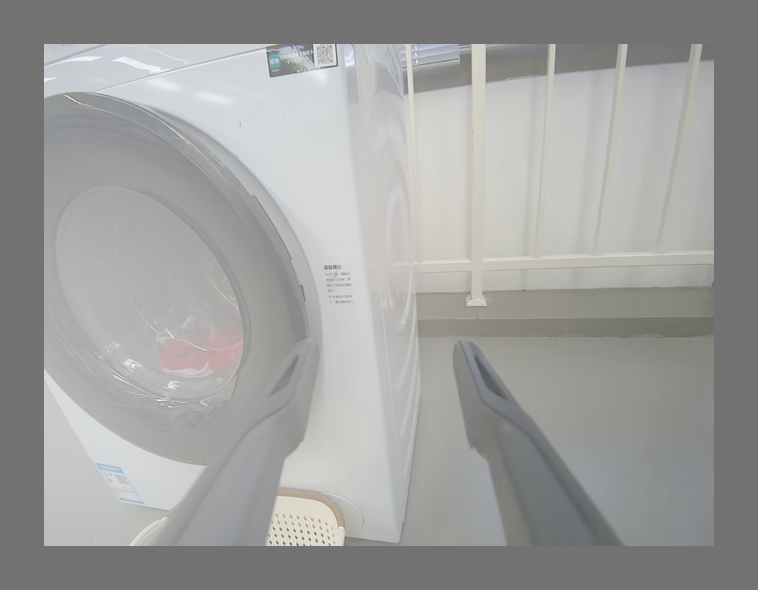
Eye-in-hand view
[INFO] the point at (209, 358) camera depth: 52.1 cm
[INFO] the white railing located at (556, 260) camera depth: 107.0 cm
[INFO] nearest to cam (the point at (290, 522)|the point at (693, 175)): the point at (290, 522)
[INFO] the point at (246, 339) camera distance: 39.2 cm
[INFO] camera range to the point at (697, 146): 95.0 cm
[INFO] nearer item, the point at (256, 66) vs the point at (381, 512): the point at (256, 66)
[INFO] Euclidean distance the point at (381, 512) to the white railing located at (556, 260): 90.5 cm
